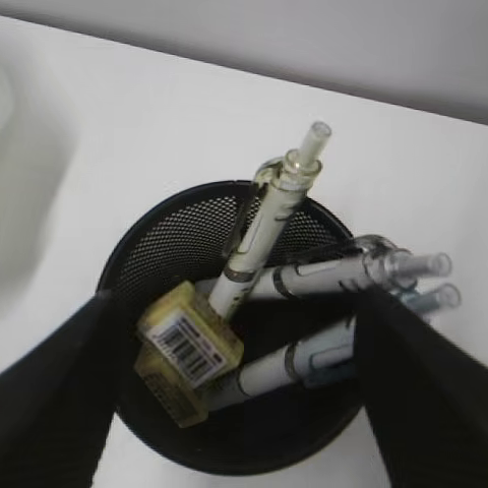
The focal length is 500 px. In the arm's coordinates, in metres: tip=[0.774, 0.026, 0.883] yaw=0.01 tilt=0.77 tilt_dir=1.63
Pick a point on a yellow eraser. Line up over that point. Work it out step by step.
Yellow eraser: at (185, 337)
Spot straight below the gripper: (245, 350)
Gap right in the image ≈ -0.020 m
Gap up in the image ≈ 0.004 m
Image right, in the arm's axes = (cos(yaw), sin(yaw)) = (cos(0.01), sin(0.01)) = (1.000, 0.010)
Image up, in the arm's axes = (-sin(yaw), cos(yaw)) = (-0.010, 1.000)
Move = gap right × image right + gap up × image up = -0.020 × (1.000, 0.010) + 0.004 × (-0.010, 1.000) = (-0.020, 0.004) m
New position = tip + move = (0.774, 0.026) + (-0.020, 0.004) = (0.754, 0.030) m
Length of the move = √((-0.020)² + 0.004²) = 0.02040 m
Lined up to begin with (within 0.02 m)? 0.02040 ≥ 0.02, so no
